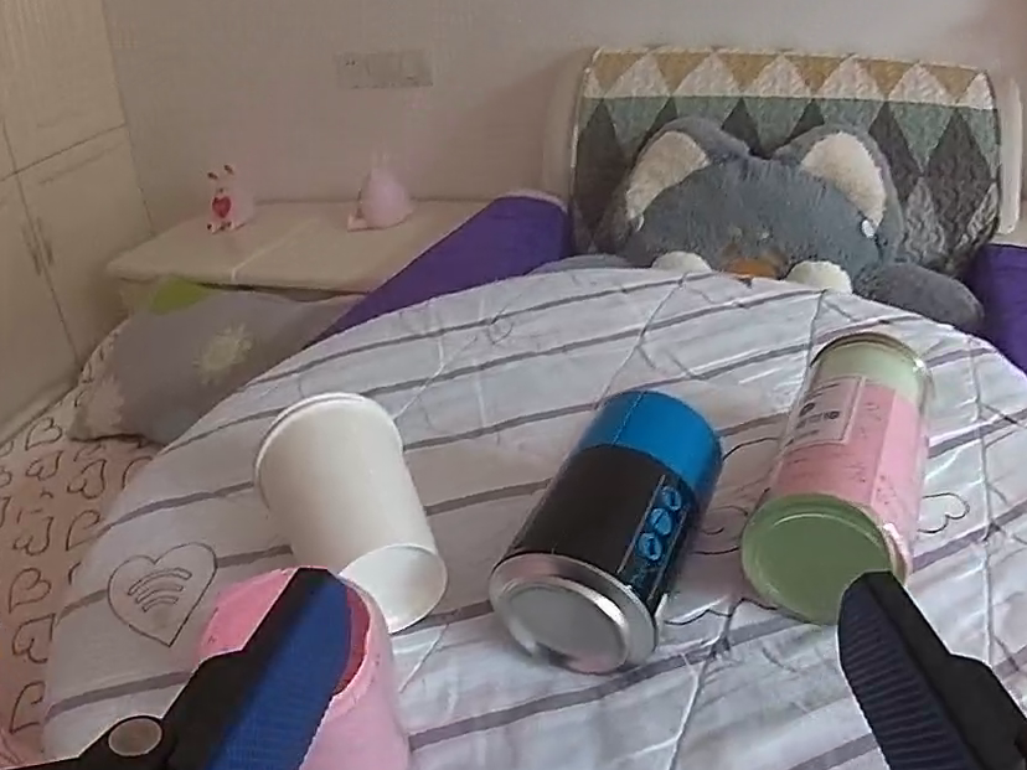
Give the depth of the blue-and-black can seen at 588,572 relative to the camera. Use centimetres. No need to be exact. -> 26 centimetres
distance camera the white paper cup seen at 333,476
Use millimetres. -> 308 millimetres
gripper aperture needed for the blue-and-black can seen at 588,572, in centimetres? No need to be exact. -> 6 centimetres
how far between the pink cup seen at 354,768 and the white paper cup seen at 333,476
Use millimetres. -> 129 millimetres
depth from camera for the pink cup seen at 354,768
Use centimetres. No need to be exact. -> 22 centimetres
